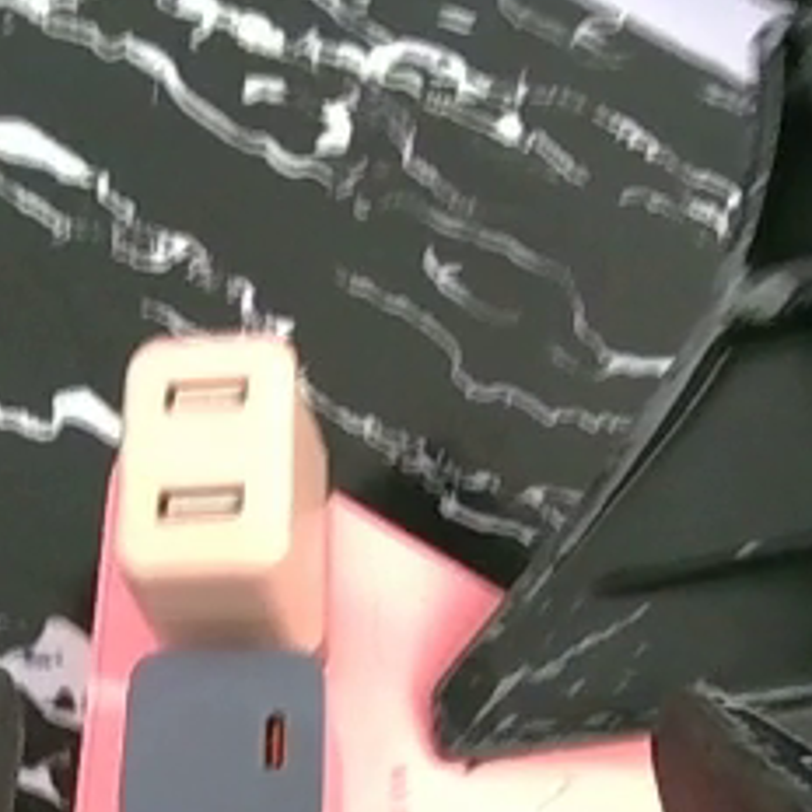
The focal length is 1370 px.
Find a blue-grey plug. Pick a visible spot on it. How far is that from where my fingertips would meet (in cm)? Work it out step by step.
Where the fingertips would meet: pixel (337, 722), depth ≈ 14.9 cm
Blue-grey plug: pixel (239, 775), depth ≈ 18.6 cm
Forward = object depth − fingertip depth = 18.6 − 14.9 = 3.7 cm
Right of the fingertips ≈ -1.4 cm
Down from the fingertips ≈ 1.2 cm
Total distance = √(forward² + right² + down²) = √(3.7² + (-1.4)² + 1.2²) = 4.1 cm
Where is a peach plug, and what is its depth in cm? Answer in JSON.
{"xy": [218, 495], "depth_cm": 19.3}
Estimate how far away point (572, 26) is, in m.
0.392
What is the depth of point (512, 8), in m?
0.387
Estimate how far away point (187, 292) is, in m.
0.307
